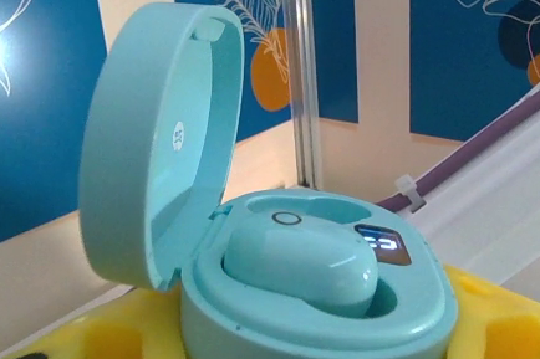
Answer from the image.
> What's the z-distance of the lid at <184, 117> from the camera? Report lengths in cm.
8.7 cm
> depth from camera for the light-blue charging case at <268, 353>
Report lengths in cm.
5.6 cm
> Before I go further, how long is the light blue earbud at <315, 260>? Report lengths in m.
0.022 m
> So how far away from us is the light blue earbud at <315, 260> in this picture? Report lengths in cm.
6.5 cm
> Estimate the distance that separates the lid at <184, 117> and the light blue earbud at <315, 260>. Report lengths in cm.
3.7 cm
